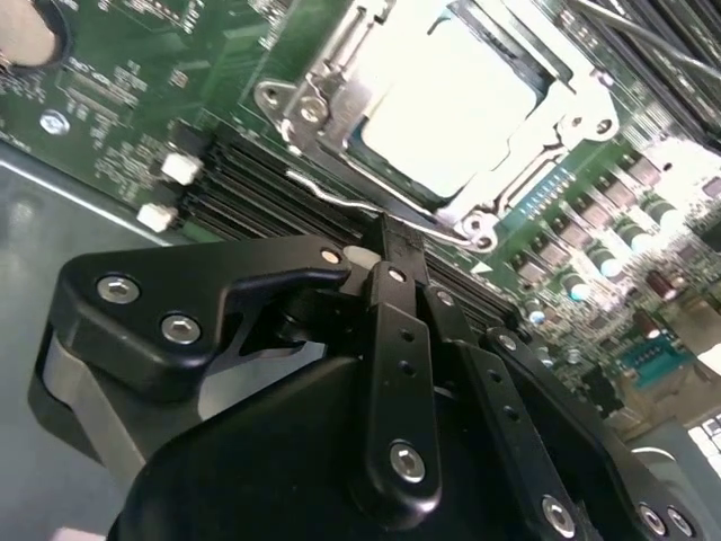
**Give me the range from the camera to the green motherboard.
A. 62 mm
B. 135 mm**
B

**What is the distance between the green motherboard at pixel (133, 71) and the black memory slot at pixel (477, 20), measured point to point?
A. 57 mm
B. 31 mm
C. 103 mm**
C

